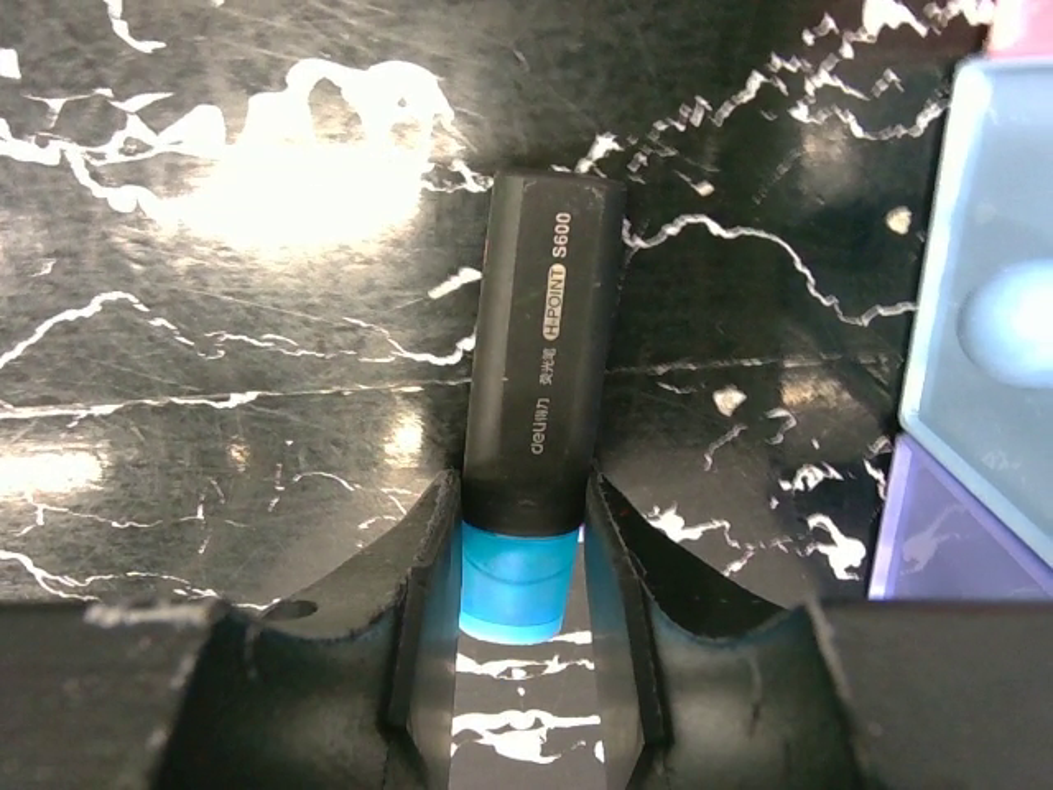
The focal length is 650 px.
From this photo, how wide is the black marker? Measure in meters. 0.026 m
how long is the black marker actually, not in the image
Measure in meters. 0.100 m
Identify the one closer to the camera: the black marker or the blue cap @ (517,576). the black marker
